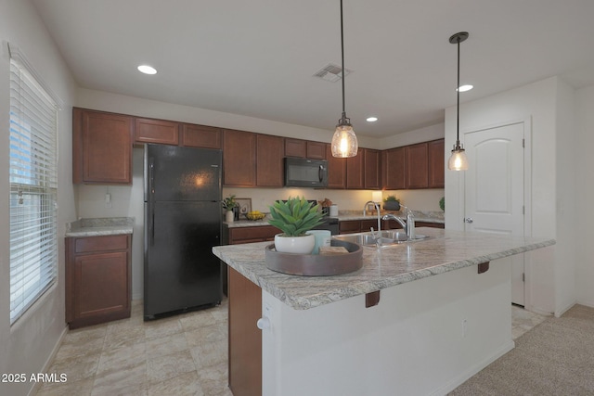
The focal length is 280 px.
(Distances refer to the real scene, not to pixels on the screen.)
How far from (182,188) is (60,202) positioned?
987 millimetres

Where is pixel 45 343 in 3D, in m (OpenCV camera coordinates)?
(-1.76, 1.02, 1.96)

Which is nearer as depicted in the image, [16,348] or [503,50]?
[16,348]

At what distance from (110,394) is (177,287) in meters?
1.22

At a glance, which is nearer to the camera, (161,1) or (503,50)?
(161,1)

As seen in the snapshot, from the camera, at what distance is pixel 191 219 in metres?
2.98

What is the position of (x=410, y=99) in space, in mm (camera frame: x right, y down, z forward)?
(1359, -1176, 3332)

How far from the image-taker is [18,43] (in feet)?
5.10

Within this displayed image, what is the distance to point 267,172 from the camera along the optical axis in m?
3.91

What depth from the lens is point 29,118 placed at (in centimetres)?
180

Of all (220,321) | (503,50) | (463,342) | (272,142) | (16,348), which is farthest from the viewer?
(272,142)

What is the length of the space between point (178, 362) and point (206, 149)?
6.67ft

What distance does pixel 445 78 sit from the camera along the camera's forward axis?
2.74 metres

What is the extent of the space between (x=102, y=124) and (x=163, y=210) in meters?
1.12

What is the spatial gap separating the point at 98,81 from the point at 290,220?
286cm

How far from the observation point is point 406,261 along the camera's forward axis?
1342 millimetres

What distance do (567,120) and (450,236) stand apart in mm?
2093

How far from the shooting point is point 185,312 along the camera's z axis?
9.78ft

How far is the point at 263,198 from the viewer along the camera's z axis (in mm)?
4223

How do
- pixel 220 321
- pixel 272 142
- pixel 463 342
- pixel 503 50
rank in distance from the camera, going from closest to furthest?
pixel 463 342, pixel 503 50, pixel 220 321, pixel 272 142

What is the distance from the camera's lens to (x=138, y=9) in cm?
178

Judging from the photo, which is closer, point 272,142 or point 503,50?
point 503,50

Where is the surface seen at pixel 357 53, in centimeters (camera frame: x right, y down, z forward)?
(50, -118, 228)
